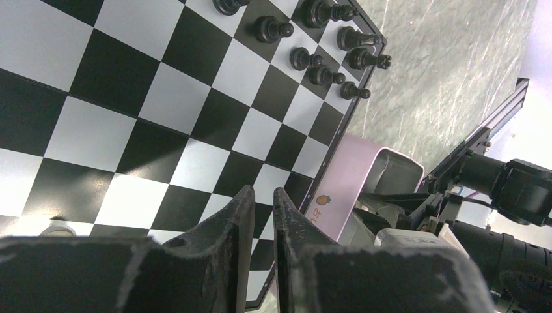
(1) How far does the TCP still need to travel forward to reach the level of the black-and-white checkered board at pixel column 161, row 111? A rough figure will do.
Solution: 4cm
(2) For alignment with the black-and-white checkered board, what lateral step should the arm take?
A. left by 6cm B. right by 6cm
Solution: A
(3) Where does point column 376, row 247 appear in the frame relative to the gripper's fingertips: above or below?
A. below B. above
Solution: A
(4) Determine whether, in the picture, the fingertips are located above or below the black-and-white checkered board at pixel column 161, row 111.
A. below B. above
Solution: A
